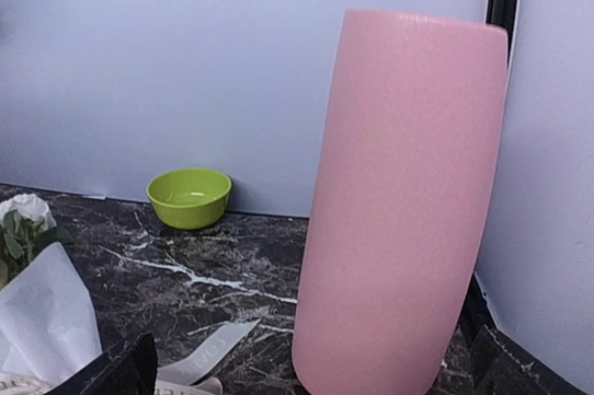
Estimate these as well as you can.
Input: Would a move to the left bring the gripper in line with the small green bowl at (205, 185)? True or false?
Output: True.
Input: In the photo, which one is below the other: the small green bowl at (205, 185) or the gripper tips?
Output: The gripper tips appear below the small green bowl at (205, 185) in the photo.
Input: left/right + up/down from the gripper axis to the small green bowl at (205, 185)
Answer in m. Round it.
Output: Aligning the claw with the small green bowl at (205, 185) in the tool frame takes 0.15 m to the left and 0.16 m down.
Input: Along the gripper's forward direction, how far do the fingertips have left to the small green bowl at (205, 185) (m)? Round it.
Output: Measured along the approach axis, the fingertips are short of the small green bowl at (205, 185) by 0.39 m.
